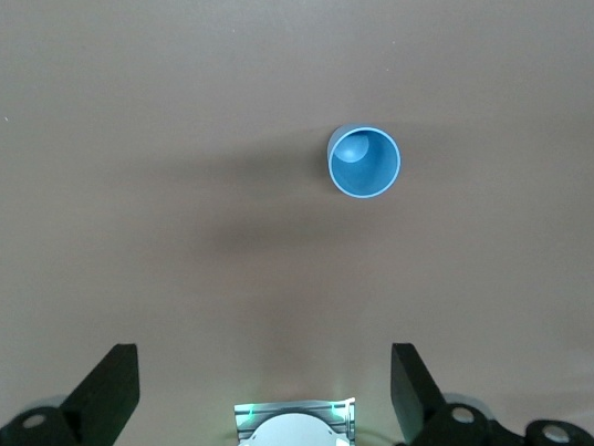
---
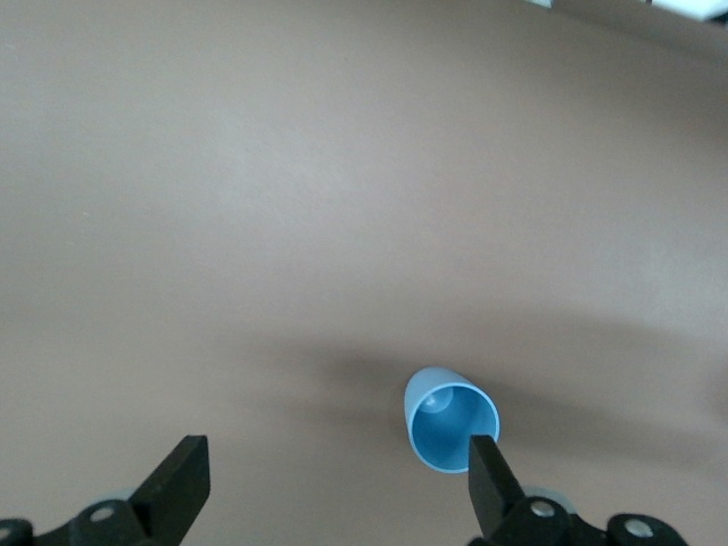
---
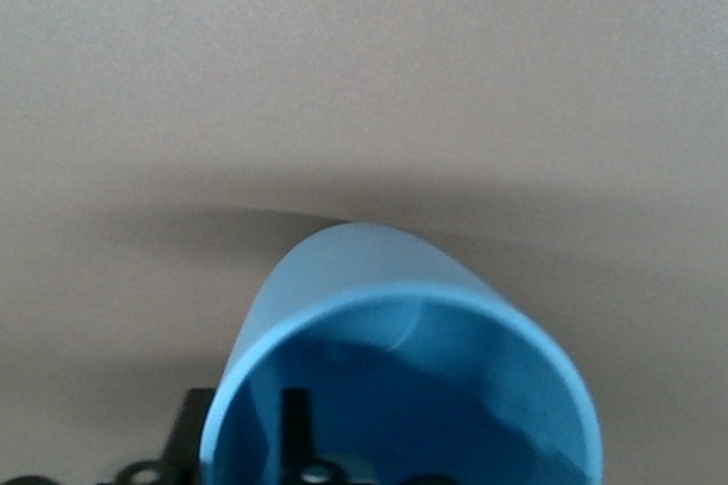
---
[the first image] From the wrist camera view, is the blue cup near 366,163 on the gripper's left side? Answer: No
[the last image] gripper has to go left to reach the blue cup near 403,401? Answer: No
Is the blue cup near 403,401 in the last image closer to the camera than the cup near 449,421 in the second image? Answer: Yes
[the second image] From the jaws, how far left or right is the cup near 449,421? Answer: Right by 9.5 cm
